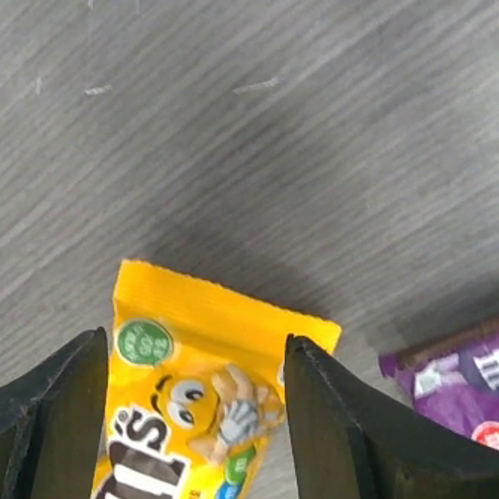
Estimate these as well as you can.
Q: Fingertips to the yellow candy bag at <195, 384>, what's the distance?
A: Around 23 mm
